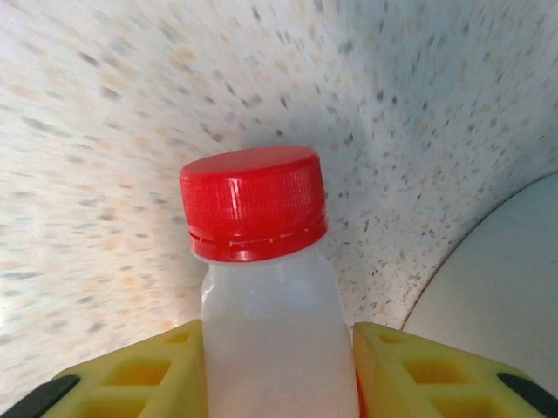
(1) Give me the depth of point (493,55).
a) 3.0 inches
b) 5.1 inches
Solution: b) 5.1 inches
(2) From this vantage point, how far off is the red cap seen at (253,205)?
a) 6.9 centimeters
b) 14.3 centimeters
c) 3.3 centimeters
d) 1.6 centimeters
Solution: a) 6.9 centimeters
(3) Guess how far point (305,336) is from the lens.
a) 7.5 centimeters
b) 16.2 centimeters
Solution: a) 7.5 centimeters
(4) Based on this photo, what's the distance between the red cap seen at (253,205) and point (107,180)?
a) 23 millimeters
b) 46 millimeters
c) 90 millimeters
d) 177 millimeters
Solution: b) 46 millimeters
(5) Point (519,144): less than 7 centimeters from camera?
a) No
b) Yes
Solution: a) No
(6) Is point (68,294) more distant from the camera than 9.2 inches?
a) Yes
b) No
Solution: b) No
